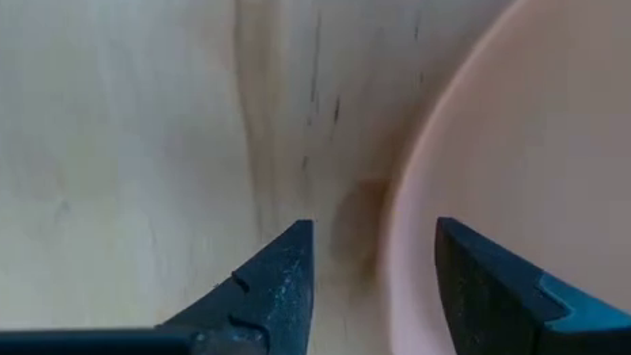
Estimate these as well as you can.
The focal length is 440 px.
7.1 cm: is the spot at pixel x=130, y=0 farther than that from the camera? True or false?
Answer:
true
What's the range from the camera to the spot at pixel x=263, y=98 (centimetres)?
Answer:
11.3 cm
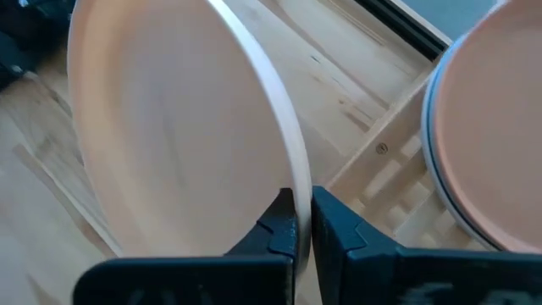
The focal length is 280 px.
5 cm: is the spot at pixel x=186, y=35 farther than that from the camera? True or false?
Answer:
true
What's the range from the camera to the spot at pixel x=348, y=29 (centimetres)?
Answer:
39.9 cm
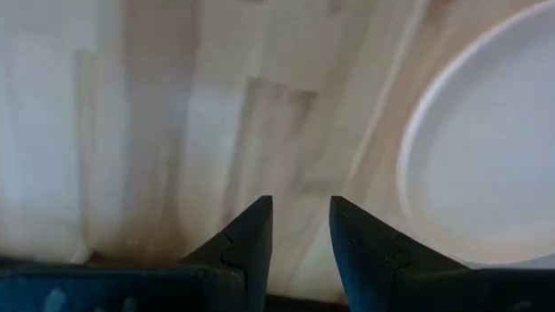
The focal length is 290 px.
50 cm: is the spot at pixel x=433, y=112 farther than that from the camera? True or false?
Answer:
false
What's the range from the camera to the spot at pixel x=304, y=151 (centimetres)?
Answer:
20.0 cm
